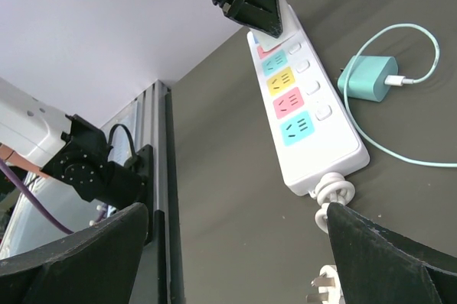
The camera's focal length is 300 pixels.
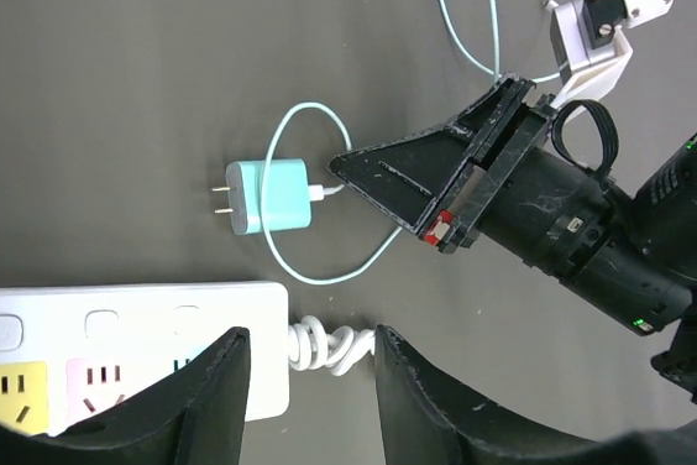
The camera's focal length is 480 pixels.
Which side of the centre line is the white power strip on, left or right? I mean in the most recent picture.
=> Left
